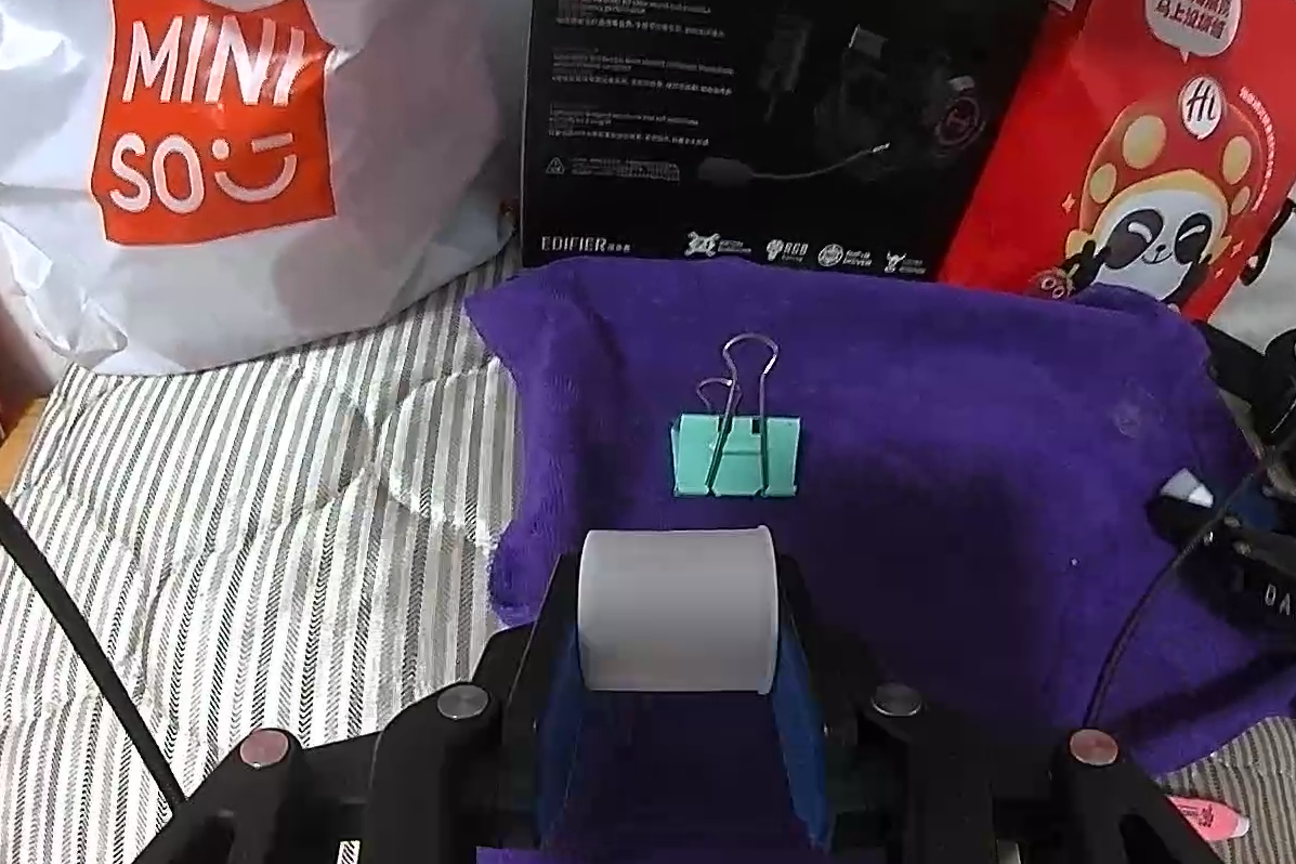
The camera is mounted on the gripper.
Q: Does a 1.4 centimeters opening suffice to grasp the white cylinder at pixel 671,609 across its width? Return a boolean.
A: False
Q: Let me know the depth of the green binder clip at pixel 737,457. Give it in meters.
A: ~0.218 meters
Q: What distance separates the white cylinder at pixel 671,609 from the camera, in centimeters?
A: ~9.9 centimeters
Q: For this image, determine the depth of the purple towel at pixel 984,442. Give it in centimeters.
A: ~25.8 centimeters
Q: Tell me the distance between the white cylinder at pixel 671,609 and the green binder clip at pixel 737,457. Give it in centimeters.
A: ~12.2 centimeters
